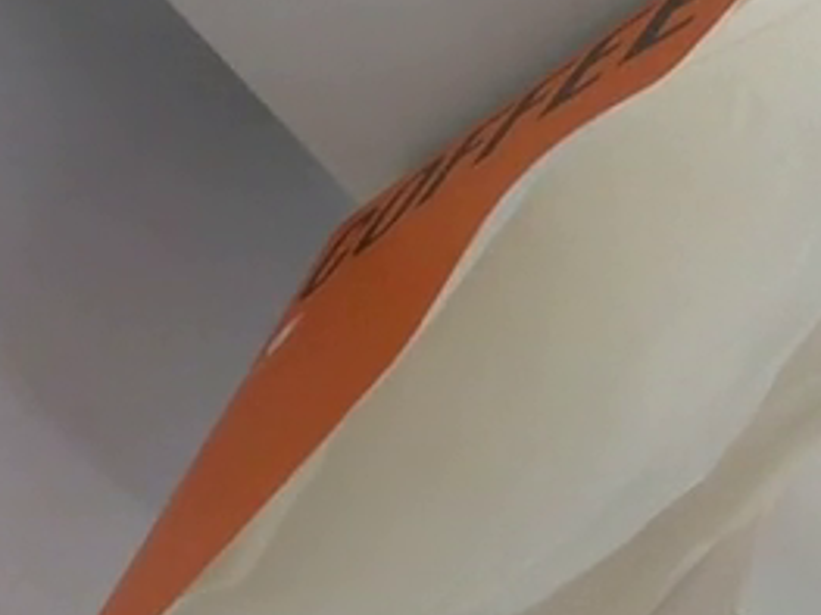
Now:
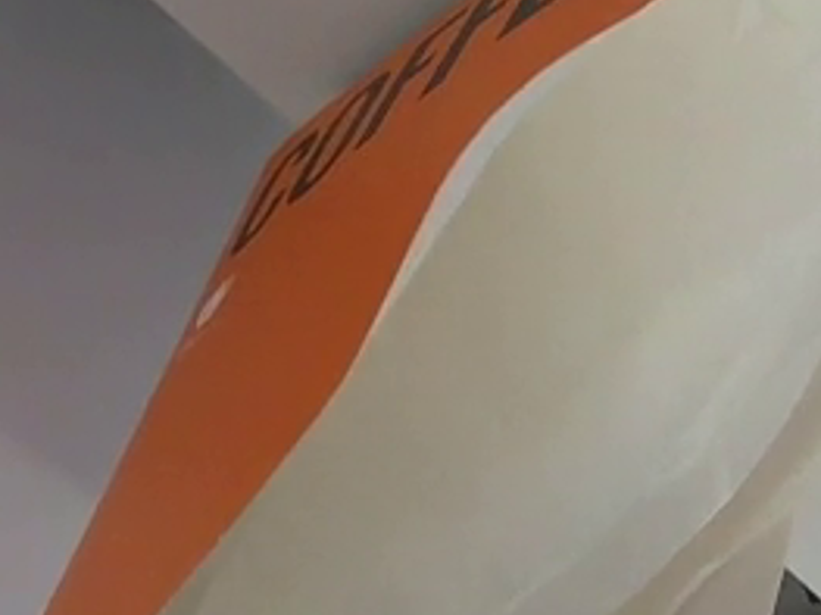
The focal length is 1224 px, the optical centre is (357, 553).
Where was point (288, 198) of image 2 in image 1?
[353, 247]
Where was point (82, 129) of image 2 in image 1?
[174, 198]
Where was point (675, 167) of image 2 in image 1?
[675, 215]
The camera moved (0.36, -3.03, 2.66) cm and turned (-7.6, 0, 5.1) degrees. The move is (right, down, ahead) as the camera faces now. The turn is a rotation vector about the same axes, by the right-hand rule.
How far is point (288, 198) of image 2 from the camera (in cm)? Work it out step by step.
In image 1: (353, 247)
Lens distortion: small
Without the rotation = (353, 247) rotated by (7.6, 0, -5.1) degrees = (317, 69)
Disparity in y = 69 - 198 = -129 px
Pixels from centre = 69 - 553 = -484 px
Depth = (focal length * move down - pixels from centre * move ahead) / disparity = (1224 * (-3.03) - (-484) * 2.66) / (-129) = (-3708.72 - (-1287.44)) / (-129) = -2421.28 / (-129) = 18.8 cm
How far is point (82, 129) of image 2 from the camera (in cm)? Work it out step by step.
In image 1: (174, 198)
Lens distortion: small
Without the rotation = (174, 198) rotated by (7.6, 0, -5.1) degrees = (125, 33)
Disparity in y = 33 - 129 = -96 px
Pixels from centre = 33 - 553 = -520 px
Depth = (focal length * move down - pixels from centre * move ahead) / disparity = (1224 * (-3.03) - (-520) * 2.66) / (-96) = (-3708.72 - (-1383.2)) / (-96) = -2325.52 / (-96) = 24.2 cm
